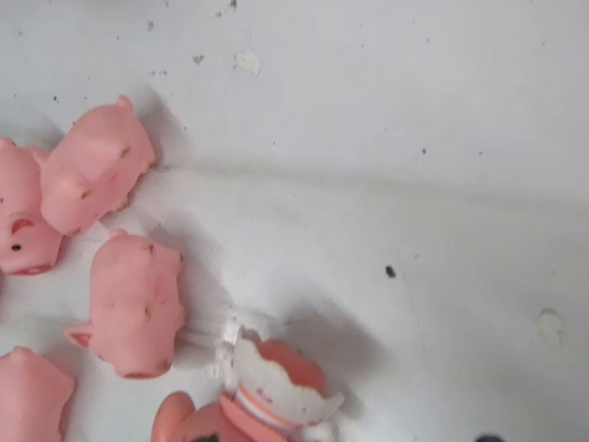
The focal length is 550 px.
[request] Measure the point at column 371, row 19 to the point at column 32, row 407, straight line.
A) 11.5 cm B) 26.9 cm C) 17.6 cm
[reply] C)
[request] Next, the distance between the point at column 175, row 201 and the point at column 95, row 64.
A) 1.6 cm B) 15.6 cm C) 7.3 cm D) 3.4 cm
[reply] C)
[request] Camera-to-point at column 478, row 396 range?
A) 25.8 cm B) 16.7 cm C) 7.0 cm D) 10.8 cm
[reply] B)
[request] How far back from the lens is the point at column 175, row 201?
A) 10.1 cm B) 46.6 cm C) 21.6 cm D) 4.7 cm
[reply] C)
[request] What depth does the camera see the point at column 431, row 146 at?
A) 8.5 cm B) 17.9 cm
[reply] B)
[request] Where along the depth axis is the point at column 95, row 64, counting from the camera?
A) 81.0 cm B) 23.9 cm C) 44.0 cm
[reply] B)
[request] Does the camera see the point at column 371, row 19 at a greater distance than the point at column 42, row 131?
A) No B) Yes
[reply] A)
